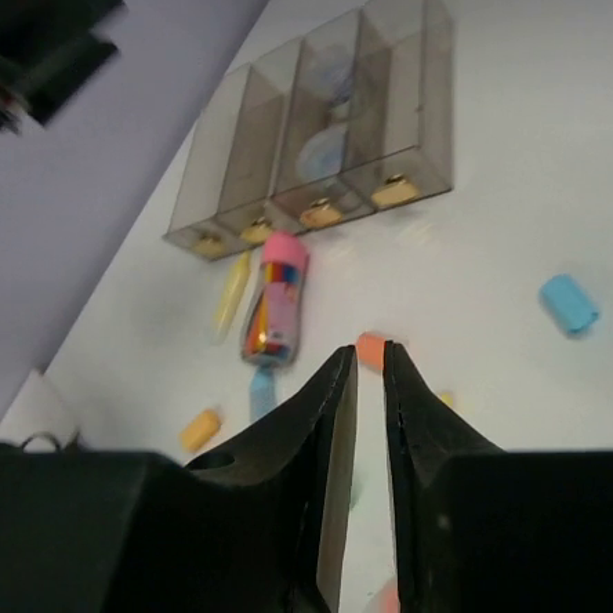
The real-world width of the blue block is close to 2.9 centimetres.
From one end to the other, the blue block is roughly 4.3 centimetres.
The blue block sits 35.9 centimetres from the camera.
